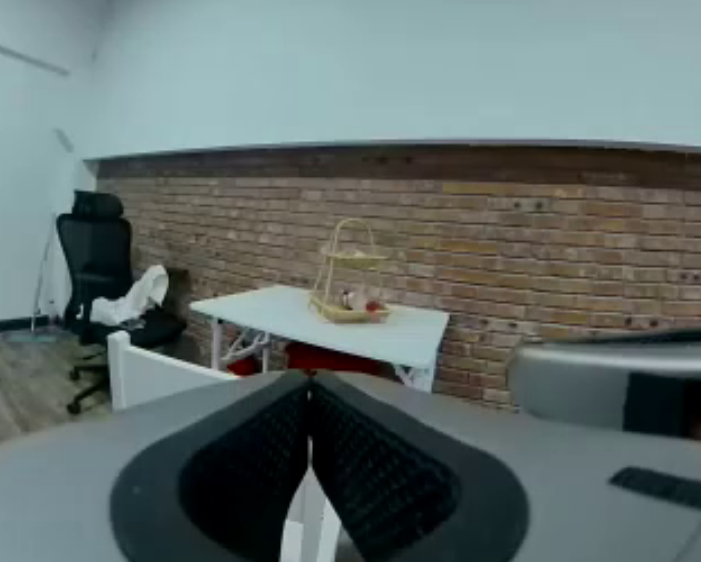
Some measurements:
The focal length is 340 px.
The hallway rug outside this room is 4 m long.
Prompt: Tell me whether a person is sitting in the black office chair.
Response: No, nobody is sitting in it.

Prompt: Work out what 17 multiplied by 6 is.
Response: 17 multiplied by 6 is 102.

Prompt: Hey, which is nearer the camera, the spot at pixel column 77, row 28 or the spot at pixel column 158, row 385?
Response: the spot at pixel column 158, row 385

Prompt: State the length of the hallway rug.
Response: 4 m

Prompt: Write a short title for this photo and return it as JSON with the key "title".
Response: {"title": "Gripper Facing a White Table by a Brick Wall"}

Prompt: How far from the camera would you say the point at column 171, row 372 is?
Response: 0.45 meters

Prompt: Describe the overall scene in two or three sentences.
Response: A gripper with dark, textured fingertips fills the foreground of a room with a brick-patterned wall below a plain pale upper wall. A white folding table against the bricks holds a tiered wicker-style stand with a few small items. To the left, a black office chair with white fabric draped on it sits on a wood-look floor.

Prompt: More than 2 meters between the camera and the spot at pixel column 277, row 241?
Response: no

